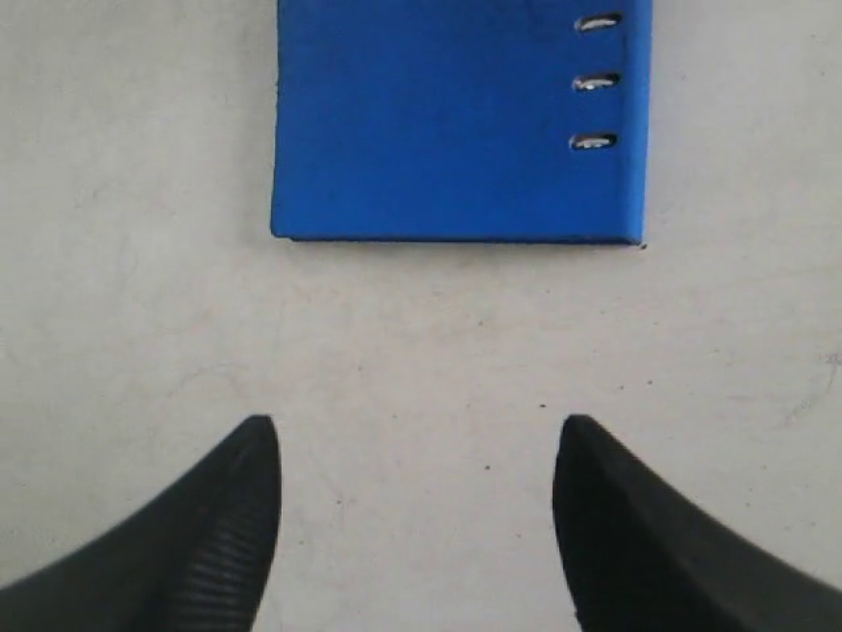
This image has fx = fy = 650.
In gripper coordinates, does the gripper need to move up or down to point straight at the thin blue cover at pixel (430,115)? up
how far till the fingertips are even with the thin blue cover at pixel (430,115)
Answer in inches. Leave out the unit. 6
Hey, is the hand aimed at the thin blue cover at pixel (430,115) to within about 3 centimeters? no
